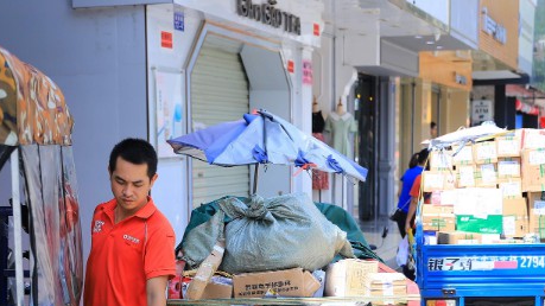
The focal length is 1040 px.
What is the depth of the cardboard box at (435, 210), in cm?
1009.4
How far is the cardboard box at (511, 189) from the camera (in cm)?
1004.7
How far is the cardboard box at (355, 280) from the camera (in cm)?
614.8
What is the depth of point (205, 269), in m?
5.95
